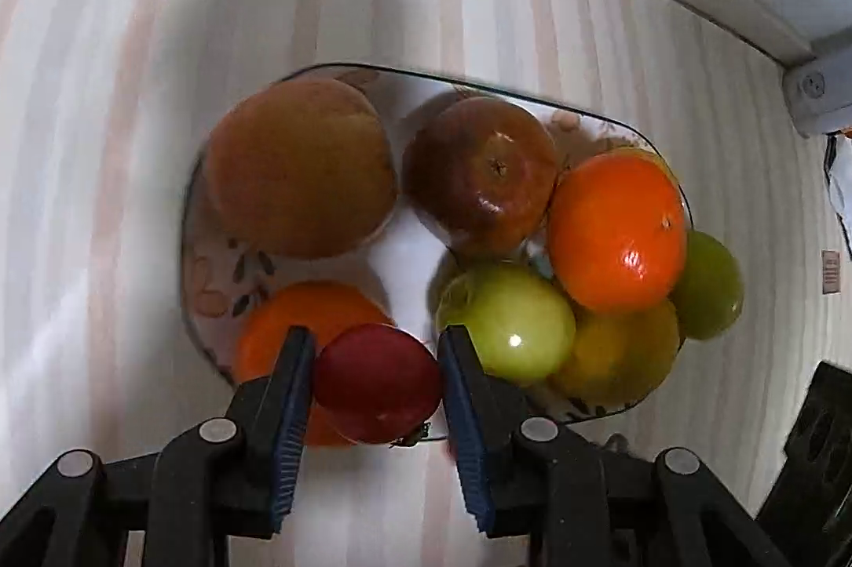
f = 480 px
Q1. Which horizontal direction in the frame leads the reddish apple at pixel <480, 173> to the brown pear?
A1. Left

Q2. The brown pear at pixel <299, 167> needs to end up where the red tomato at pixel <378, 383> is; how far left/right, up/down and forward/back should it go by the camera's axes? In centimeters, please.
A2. Right 2.4 centimeters, down 5.4 centimeters, back 4.2 centimeters

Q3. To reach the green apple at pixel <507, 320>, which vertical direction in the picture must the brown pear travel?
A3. Down

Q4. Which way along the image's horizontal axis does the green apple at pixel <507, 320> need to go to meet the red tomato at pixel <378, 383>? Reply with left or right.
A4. Left

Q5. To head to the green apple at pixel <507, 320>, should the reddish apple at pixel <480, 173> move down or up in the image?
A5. Down

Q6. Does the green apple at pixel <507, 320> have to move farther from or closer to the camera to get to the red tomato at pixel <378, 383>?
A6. Closer

